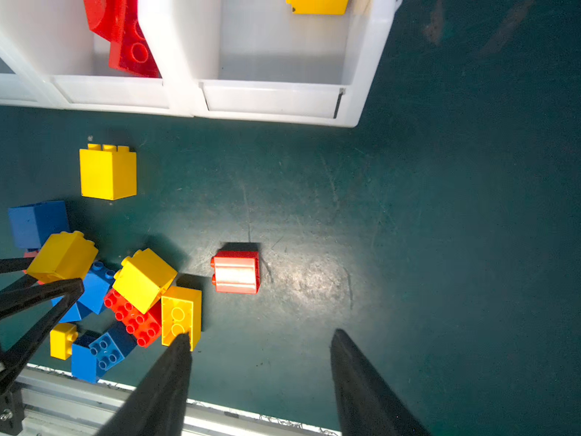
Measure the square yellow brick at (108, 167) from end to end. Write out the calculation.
Real size ≈ 4.3 cm
Opposite edges: (108, 145), (108, 199)
Size in the image = 199 − 145 = 54 px
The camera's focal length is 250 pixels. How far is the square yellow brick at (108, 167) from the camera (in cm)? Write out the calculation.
Distance from the camera = focal length × real size / size in the image = 250 × 4.3 / 54 = 19.9 cm
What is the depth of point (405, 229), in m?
0.20
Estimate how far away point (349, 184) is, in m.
0.20
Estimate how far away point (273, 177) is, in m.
0.22
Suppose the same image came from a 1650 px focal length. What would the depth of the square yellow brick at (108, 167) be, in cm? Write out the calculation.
Distance from the camera = focal length × real size / size in the image = 1650 × 4.3 / 54 = 131.4 cm
